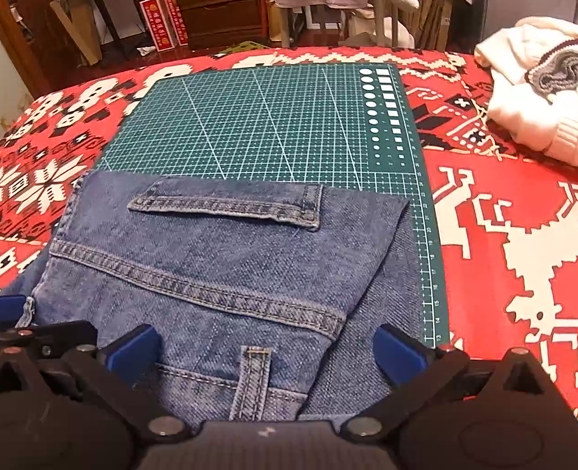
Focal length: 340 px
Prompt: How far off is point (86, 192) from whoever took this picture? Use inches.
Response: 8.3 inches.

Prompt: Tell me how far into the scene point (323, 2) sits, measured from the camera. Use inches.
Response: 31.3 inches.

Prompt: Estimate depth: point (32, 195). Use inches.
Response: 10.9 inches.

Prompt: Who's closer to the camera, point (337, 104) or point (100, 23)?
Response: Point (337, 104).

